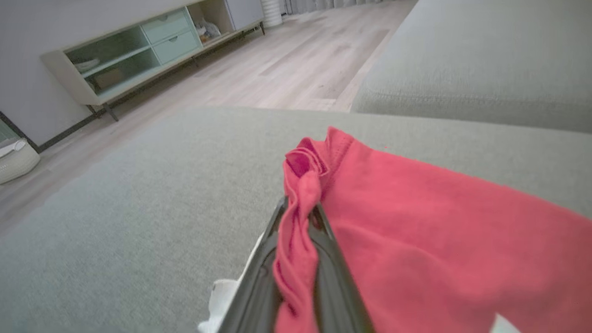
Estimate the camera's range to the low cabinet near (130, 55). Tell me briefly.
Roughly 174.1 cm.

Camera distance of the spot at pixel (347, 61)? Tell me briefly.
That's 147.1 cm.

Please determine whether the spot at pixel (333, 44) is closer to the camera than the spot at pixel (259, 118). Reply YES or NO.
NO.

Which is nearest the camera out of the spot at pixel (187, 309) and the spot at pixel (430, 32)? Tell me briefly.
The spot at pixel (187, 309), by the look of it.

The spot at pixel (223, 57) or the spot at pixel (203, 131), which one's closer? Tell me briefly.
Closer: the spot at pixel (203, 131)

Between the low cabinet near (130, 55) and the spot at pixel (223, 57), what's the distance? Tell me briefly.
My estimate is 80.2 cm.

